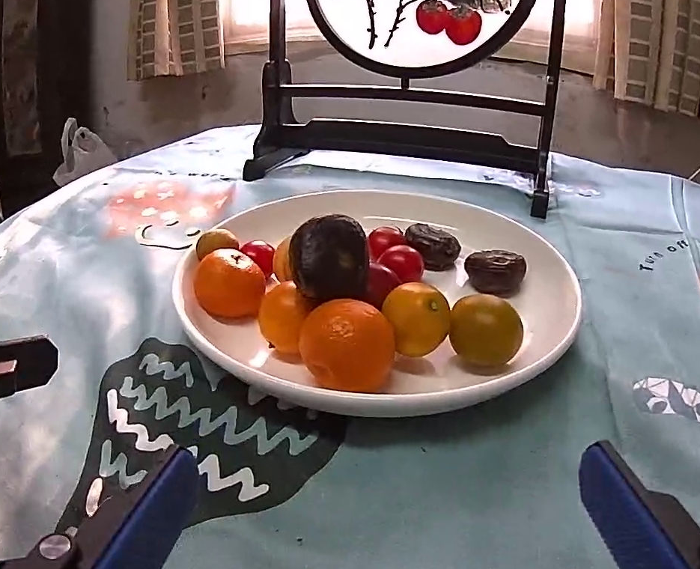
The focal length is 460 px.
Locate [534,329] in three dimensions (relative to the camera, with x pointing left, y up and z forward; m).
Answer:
(-0.112, -0.027, 0.264)

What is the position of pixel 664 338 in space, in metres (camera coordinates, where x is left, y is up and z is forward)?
(-0.198, -0.032, 0.241)

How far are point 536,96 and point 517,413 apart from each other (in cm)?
101.1

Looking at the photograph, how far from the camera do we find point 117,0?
1258 millimetres

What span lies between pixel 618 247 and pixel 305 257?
301 millimetres

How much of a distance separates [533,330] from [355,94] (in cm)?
39.6

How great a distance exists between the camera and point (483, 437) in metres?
0.202

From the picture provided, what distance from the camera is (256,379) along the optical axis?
19.4 cm

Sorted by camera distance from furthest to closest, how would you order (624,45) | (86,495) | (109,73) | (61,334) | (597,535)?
(109,73) > (624,45) > (61,334) > (86,495) > (597,535)

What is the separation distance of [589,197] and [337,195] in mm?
313

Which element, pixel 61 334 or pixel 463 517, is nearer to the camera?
pixel 463 517

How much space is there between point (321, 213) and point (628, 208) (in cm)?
35.3

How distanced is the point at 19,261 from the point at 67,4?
1.440 m

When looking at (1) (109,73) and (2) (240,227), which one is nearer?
(2) (240,227)

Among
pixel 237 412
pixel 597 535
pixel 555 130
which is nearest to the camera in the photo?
pixel 597 535

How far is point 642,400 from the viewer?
7.64 inches

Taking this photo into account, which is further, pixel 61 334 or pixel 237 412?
pixel 61 334

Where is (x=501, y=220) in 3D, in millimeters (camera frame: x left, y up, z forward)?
(-121, 53, 354)

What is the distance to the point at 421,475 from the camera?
185 mm

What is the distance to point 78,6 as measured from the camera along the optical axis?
48.58 inches

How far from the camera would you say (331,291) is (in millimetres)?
223

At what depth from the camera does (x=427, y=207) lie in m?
0.389

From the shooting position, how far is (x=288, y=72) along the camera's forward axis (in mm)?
581
